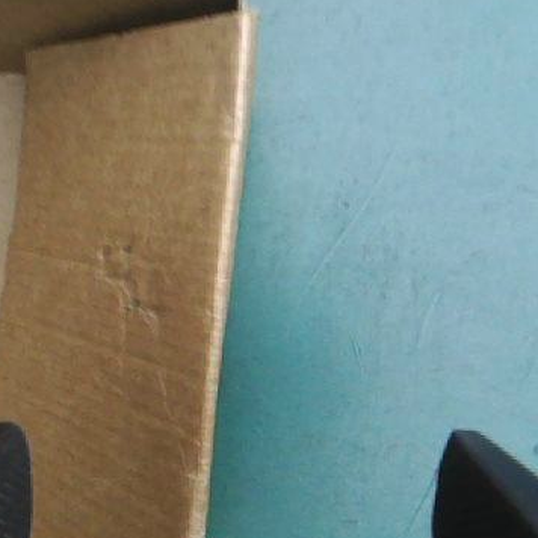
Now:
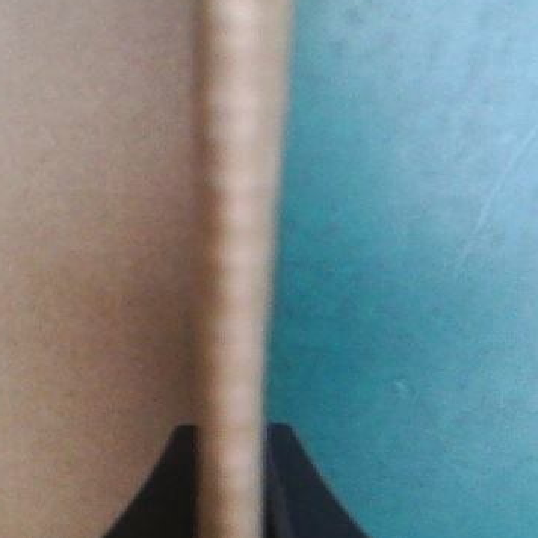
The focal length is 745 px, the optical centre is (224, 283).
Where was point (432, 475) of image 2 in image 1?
[282, 484]
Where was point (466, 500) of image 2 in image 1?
[302, 498]
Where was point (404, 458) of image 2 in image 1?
[264, 475]
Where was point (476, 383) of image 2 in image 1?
[299, 425]
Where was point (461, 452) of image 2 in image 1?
[296, 468]
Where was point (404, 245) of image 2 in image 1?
[250, 349]
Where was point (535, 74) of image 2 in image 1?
[305, 257]
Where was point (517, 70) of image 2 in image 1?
[295, 255]
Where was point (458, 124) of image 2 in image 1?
[270, 283]
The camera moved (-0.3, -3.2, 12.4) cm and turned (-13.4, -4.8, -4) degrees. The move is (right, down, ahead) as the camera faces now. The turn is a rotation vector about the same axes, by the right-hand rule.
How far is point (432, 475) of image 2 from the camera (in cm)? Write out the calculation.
In image 1: (282, 484)
Lens distortion: small
Without the rotation = (282, 484) rotated by (13.4, 4.8, 4) degrees = (335, 312)
Shift in y = 312 - 475 = -163 px
Pixels from centre = 312 - 283 = 29 px
Depth = (focal length * move down - pixels from centre * move ahead) / shift = (745 * (-3.2) - 29 * 12.4) / (-163) = (-2384 - 359.6) / (-163) = -2743.6 / (-163) = 16.8 cm
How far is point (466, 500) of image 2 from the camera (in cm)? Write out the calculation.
In image 1: (302, 498)
Lens distortion: small
Without the rotation = (302, 498) rotated by (13.4, 4.8, 4) degrees = (353, 326)
Shift in y = 326 - 500 = -174 px
Pixels from centre = 326 - 283 = 43 px
Depth = (focal length * move down - pixels from centre * move ahead) / shift = (745 * (-3.2) - 43 * 12.4) / (-174) = (-2384 - 533.2) / (-174) = -2917.2 / (-174) = 16.8 cm
